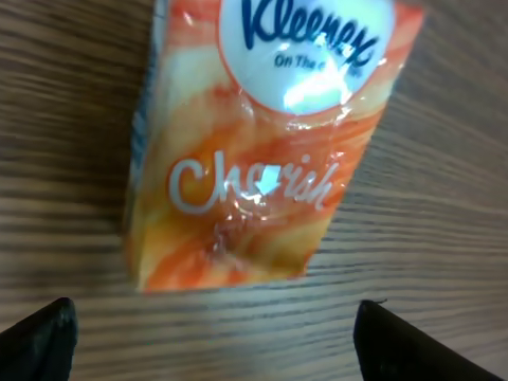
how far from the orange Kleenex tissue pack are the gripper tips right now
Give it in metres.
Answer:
0.066 metres
